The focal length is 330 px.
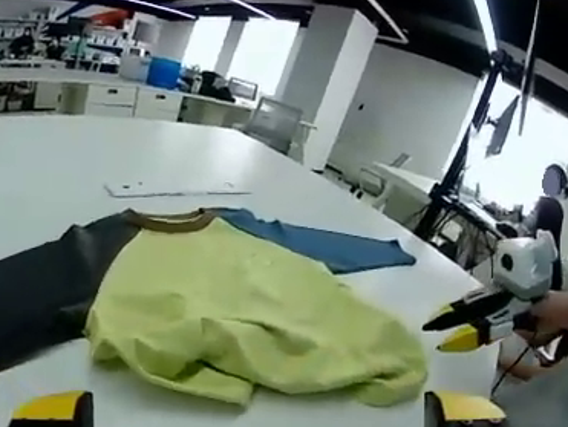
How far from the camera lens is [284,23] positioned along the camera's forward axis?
5.202 m

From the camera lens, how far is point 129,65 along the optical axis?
2.435 m

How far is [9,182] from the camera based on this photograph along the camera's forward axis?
1.232ft

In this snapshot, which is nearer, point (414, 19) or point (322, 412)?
point (322, 412)

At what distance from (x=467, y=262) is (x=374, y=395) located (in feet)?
6.822

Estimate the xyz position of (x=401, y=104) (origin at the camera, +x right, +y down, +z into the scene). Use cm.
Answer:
(186.4, -175.4, 467.9)

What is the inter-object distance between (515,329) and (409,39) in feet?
17.308

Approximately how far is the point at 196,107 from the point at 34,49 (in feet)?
12.937

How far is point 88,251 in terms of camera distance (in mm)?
300

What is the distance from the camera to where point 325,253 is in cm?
51.9

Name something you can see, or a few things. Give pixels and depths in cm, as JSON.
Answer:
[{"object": "shirt", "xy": [241, 306], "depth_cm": 32.1}, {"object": "thin white strip", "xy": [178, 189], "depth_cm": 55.1}]

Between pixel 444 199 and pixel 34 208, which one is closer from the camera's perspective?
pixel 34 208

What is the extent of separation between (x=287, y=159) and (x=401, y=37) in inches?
178.43

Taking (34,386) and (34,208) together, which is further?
(34,208)

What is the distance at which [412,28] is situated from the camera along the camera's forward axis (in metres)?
3.898

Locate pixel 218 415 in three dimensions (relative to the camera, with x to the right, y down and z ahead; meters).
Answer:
(-0.047, 0.149, 0.202)

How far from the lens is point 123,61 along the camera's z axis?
2463 mm

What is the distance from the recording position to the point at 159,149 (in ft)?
2.403
